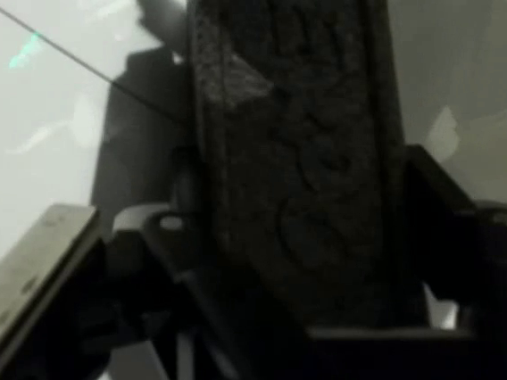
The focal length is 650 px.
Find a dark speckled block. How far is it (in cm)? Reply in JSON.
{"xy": [293, 62], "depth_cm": 15.3}
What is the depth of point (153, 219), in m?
0.125
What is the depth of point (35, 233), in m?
0.117
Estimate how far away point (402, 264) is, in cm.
14.3
